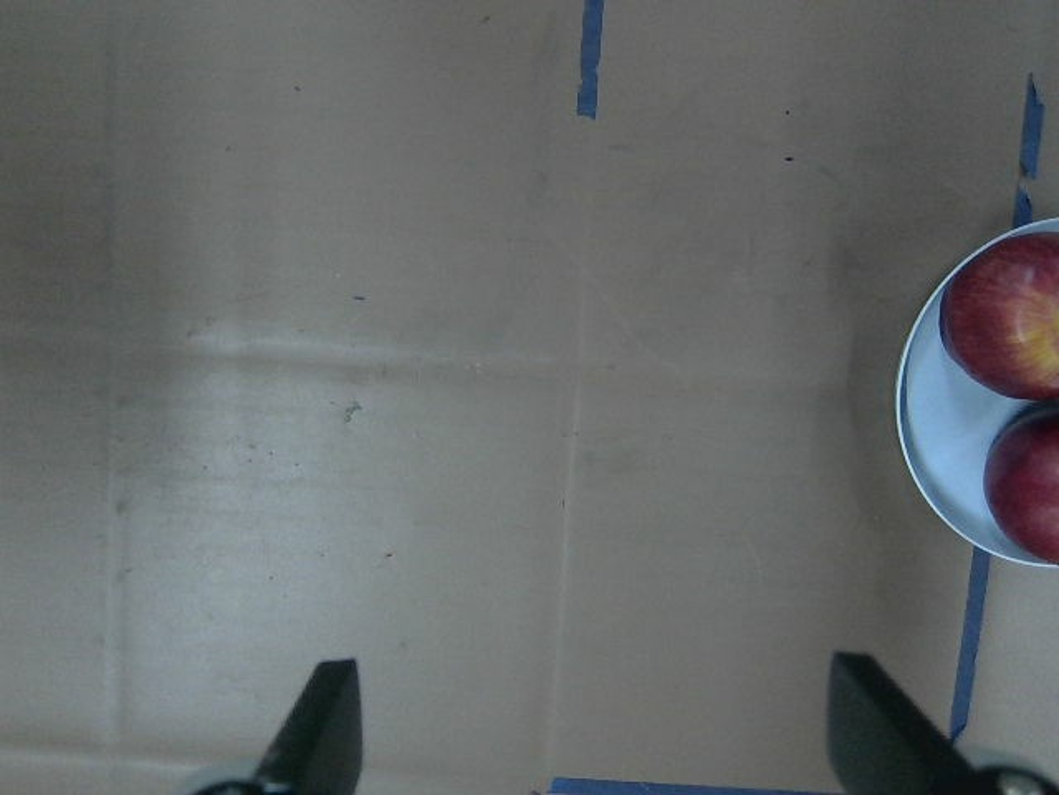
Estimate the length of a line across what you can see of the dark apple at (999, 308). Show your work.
Real size: about 7.0 cm
Edges: (999, 242), (999, 393)
Size in pixels = 393 - 242 = 151 px
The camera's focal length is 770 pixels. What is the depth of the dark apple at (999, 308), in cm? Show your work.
Distance from the camera = focal length * real size / size in pixels = 770 * 7.0 / 151 = 35.7 cm
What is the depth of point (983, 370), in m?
0.360
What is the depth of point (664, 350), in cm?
40.8
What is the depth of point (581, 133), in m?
0.395
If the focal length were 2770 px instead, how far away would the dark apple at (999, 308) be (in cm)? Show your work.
Distance from the camera = focal length * real size / size in pixels = 2770 * 7.0 / 151 = 128.4 cm
